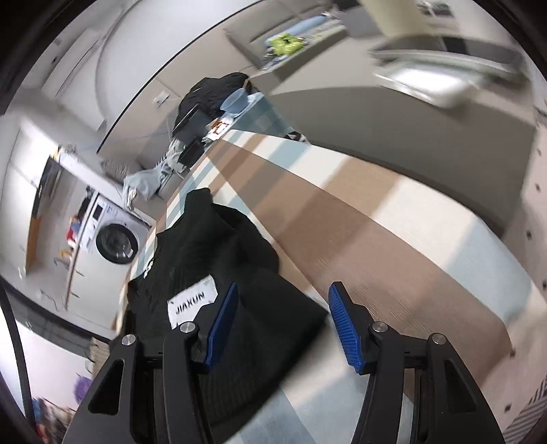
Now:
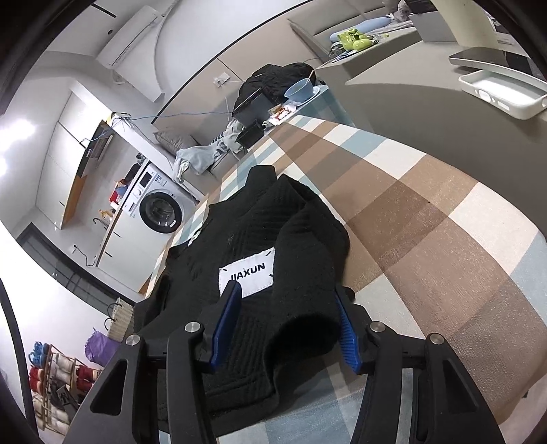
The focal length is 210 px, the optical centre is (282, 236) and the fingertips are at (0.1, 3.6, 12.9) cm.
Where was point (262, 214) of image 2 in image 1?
[196, 246]
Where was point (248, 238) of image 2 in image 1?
[187, 270]
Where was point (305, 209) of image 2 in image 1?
[235, 233]
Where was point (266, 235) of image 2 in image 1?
[202, 265]
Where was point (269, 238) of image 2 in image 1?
[205, 268]
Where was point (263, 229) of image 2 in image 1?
[199, 260]
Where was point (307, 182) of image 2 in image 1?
[238, 203]
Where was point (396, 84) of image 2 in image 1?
[322, 88]
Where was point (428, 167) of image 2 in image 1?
[350, 170]
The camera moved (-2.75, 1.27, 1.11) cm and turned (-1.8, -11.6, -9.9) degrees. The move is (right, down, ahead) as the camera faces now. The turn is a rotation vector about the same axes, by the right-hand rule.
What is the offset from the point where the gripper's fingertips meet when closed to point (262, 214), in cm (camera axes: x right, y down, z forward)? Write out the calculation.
Same point in image 1: (196, 246)
Lens distortion: too large to triangulate
Depth ≈ 20.6 cm
Right of the camera = (x - centre x) × depth / focal length = (262 - 282) × 20.6 / 210 = -2.0 cm
Down from the camera = (y - centre y) × depth / focal length = (214 - 236) × 20.6 / 210 = -2.2 cm
Offset = (right, down, depth) - fingertips = (-2.0, -2.2, 20.6) - (0.1, 3.6, 12.9) = (-2.1, -5.8, 7.7) cm
Would the fingertips close on that exact spot? no
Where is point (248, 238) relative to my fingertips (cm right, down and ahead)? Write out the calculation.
Same point in image 1: (187, 270)
Lens distortion: too large to triangulate
Depth ≈ 20.5 cm
Right of the camera = (x - centre x) × depth / focal length = (248 - 282) × 20.5 / 210 = -3.3 cm
Down from the camera = (y - centre y) × depth / focal length = (238 - 236) × 20.5 / 210 = 0.2 cm
Offset = (right, down, depth) - fingertips = (-3.3, 0.2, 20.5) - (0.1, 3.6, 12.9) = (-3.4, -3.4, 7.6) cm
Would the fingertips close on that exact spot? no
